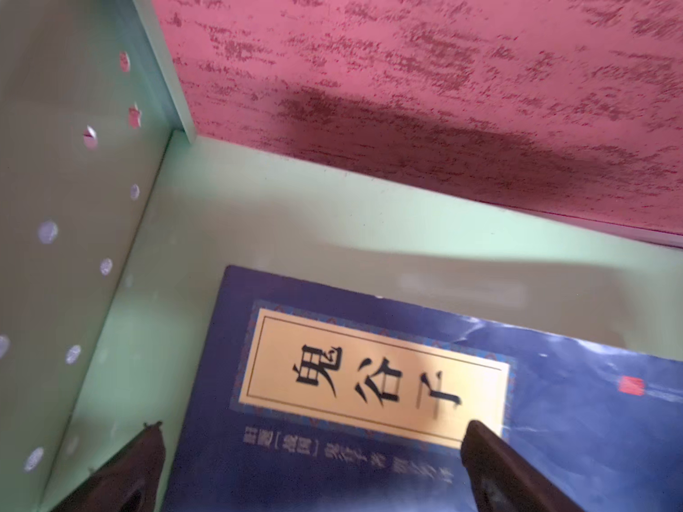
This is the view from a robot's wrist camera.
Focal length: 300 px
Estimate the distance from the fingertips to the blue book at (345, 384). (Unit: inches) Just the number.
0.7
